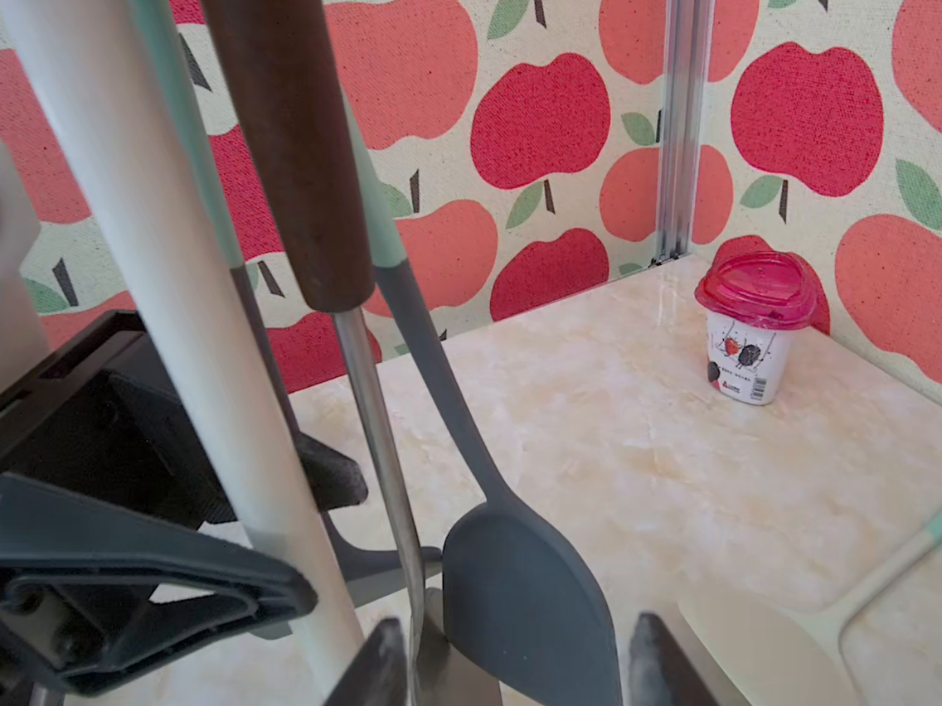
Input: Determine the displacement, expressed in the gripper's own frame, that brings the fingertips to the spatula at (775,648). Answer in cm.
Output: right: 16.4 cm, down: 23.4 cm and forward: 16.9 cm
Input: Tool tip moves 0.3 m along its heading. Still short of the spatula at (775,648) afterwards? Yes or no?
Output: no
